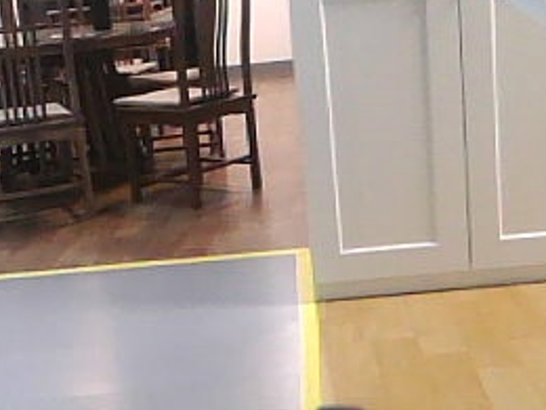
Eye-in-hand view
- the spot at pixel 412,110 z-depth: 3.165 m
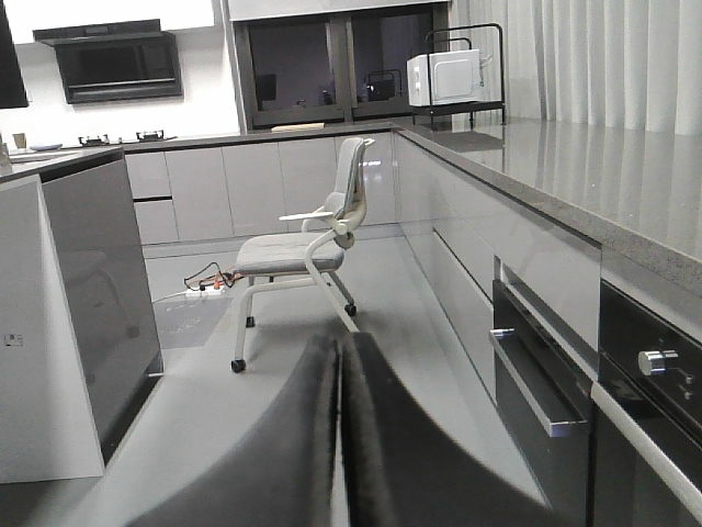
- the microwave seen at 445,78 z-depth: 2.664 m
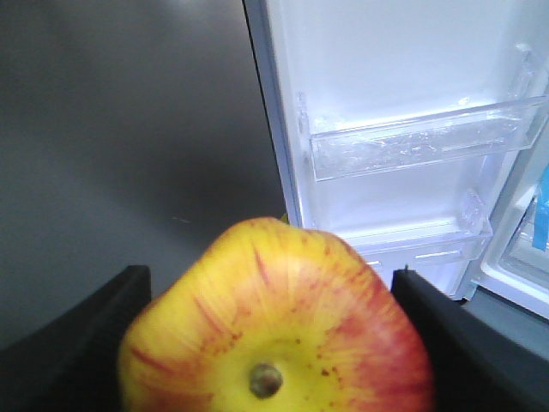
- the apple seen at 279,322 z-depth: 0.086 m
